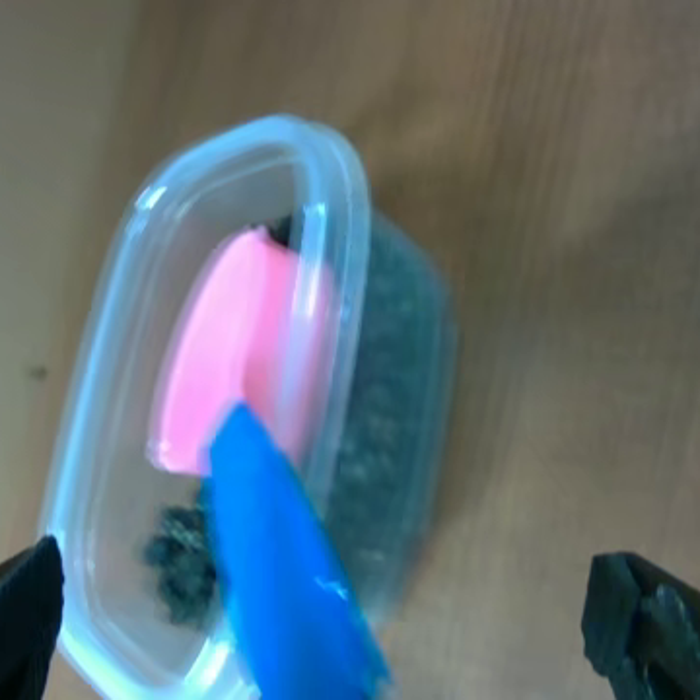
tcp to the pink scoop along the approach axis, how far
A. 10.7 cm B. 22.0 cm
A. 10.7 cm
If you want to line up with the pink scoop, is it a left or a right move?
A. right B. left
B. left
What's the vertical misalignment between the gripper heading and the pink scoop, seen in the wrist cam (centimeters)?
0.1 cm up
